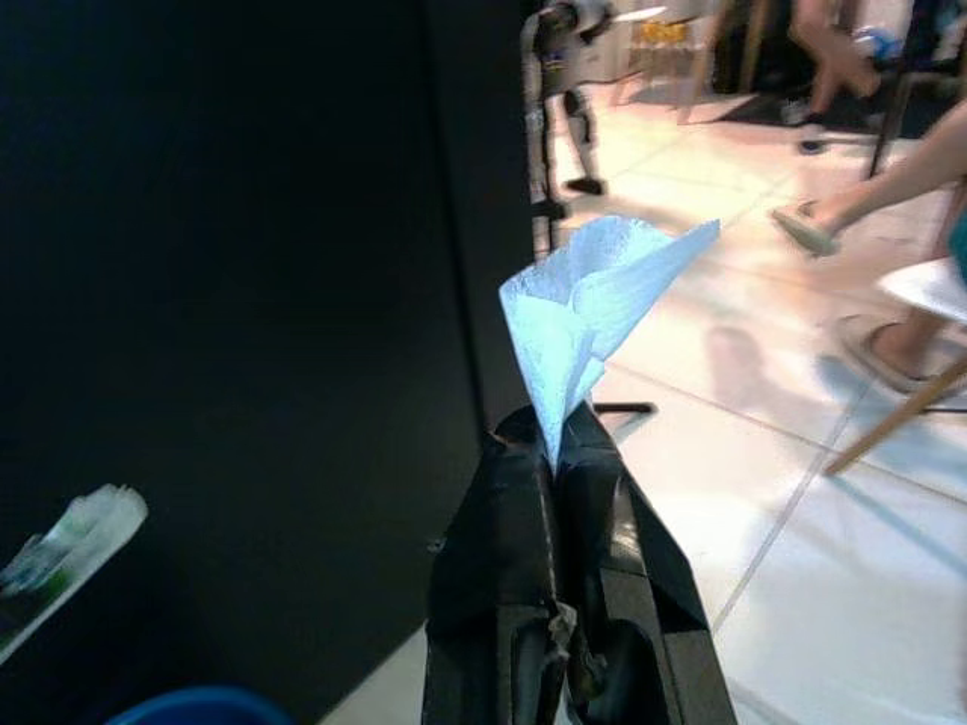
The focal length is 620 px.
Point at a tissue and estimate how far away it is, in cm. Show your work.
Pixel: (599, 301)
Opposite edges: (527, 268), (625, 337)
Apparent size = sqrt((625 - 527)^2 + (337 - 268)^2) = 120 px
True size ≈ 2.1 cm
Depth = focal length * true size / apparent size = 620 * 2.1 / 120 = 10.8 cm
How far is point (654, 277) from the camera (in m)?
0.104
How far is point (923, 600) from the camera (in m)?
0.846
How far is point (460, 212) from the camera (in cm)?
66.7
